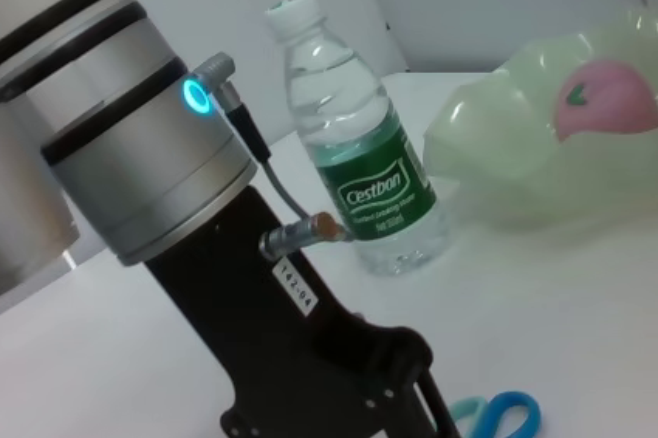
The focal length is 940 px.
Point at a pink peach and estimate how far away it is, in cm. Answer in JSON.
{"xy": [609, 98], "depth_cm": 57.7}
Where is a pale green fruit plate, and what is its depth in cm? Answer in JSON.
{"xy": [516, 155], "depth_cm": 63.1}
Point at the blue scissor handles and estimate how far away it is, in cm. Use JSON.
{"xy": [500, 423], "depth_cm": 39.7}
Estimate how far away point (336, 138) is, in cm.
54.3
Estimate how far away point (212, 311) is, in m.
0.324
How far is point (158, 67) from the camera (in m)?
0.315
